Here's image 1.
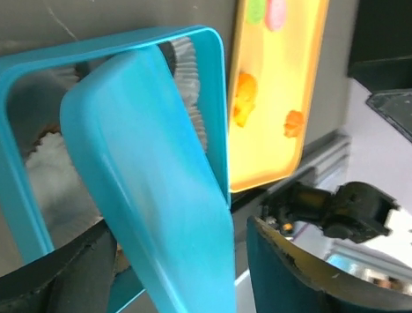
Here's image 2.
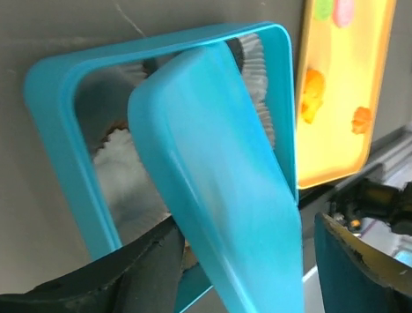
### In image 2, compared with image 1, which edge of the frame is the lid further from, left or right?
Left

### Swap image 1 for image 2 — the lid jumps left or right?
Right

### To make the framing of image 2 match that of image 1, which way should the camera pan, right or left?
Right

